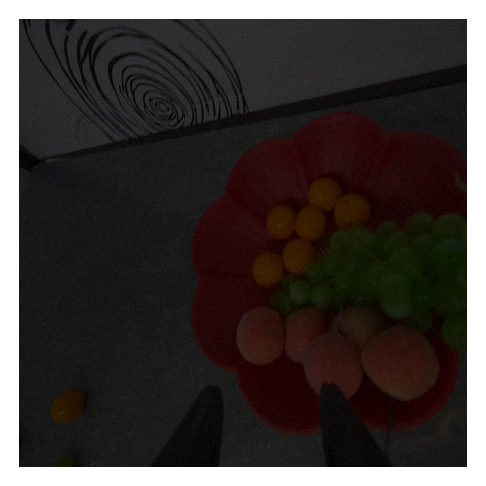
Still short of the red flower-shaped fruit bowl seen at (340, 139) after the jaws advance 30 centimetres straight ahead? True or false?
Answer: false
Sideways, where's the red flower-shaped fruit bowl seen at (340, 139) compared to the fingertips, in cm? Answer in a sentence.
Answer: Lining my fingers up with the red flower-shaped fruit bowl seen at (340, 139) takes a sideways move of 7 centimetres to the right.
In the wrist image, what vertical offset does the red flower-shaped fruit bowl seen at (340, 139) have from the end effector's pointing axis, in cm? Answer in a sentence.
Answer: To bring the jaws onto the red flower-shaped fruit bowl seen at (340, 139) vertically in the wrist view, the gripper should travel 6 centimetres up.
